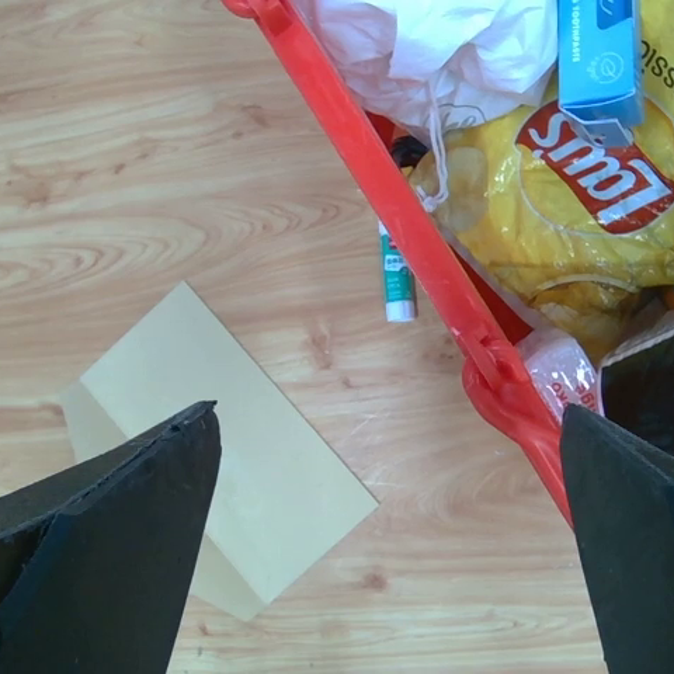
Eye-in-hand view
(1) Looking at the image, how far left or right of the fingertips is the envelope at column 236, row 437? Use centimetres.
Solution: left 11.5 cm
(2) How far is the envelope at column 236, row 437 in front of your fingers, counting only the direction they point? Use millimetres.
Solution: 145 mm
